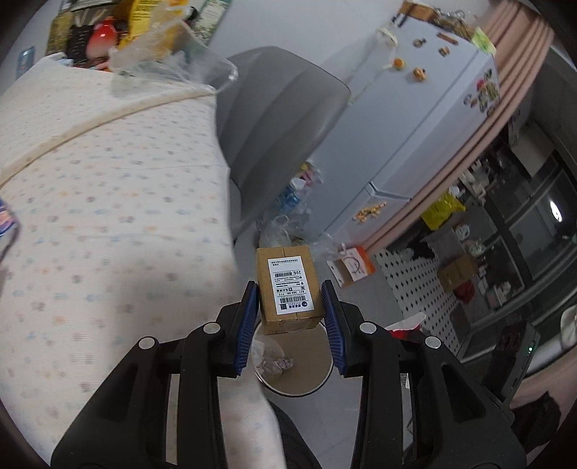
### The spot at pixel <242, 255> or the spot at pixel <415, 362>: which one is nearer the camera? Reply in plain English.
Weighing the spot at pixel <242, 255> against the spot at pixel <415, 362> for camera distance, the nearer is the spot at pixel <415, 362>.

### Give me the range from the camera to the spot at pixel <427, 289>. Reply in plain English.
The spot at pixel <427, 289> has a depth from the camera of 181.0 cm.

### In terms of depth, which comes first from the camera: the spot at pixel <253, 152> or the spot at pixel <285, 241>? Reply in plain English.
Comparing the spot at pixel <253, 152> with the spot at pixel <285, 241>, the nearer to the camera is the spot at pixel <253, 152>.

### Verify: the spot at pixel <454, 256> has smaller depth from the camera than the spot at pixel <435, 88>. (yes/no)
no

